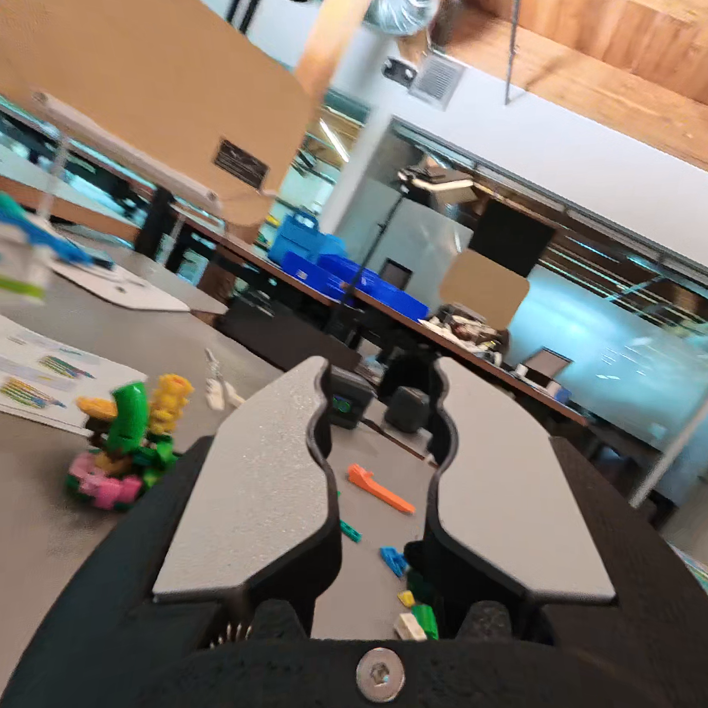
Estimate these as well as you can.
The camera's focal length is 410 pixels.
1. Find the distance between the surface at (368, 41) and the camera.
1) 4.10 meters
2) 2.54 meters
1) 4.10 meters
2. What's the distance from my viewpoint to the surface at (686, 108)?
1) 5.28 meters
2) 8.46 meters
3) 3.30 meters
3) 3.30 meters
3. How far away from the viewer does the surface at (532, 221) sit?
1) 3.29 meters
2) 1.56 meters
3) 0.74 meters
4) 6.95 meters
2) 1.56 meters
